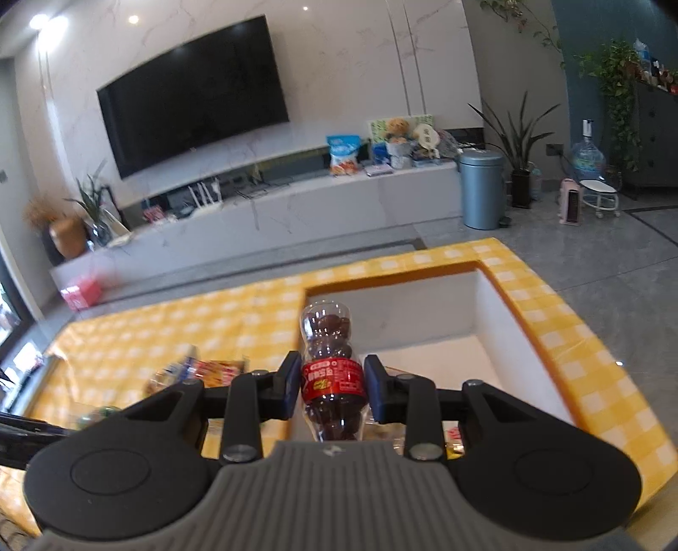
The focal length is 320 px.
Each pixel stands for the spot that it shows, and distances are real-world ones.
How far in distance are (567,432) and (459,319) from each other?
1.164 ft

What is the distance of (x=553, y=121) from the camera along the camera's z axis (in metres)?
1.593

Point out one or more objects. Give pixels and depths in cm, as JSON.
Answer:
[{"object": "candy bottle", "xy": [333, 377], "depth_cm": 11.8}]

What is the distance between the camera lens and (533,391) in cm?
23.5

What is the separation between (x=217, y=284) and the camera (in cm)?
162.1

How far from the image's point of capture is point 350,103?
5.347ft

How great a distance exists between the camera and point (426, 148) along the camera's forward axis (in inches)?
65.43

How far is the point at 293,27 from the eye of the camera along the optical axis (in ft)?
4.464

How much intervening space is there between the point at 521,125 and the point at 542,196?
22.38 inches

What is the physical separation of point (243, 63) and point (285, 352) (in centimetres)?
168.1

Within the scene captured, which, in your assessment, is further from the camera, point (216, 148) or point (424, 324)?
point (216, 148)

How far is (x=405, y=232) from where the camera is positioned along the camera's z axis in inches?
65.91

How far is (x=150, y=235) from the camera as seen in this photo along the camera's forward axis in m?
1.760

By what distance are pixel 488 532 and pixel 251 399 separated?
0.212 feet

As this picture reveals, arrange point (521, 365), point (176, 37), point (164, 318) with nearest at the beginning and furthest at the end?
point (521, 365) → point (164, 318) → point (176, 37)

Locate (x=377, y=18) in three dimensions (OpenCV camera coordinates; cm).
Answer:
(24.8, -154.3, 134.0)

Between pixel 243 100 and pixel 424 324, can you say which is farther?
pixel 243 100

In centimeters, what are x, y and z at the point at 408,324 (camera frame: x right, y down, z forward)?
(9.3, 4.8, 39.3)
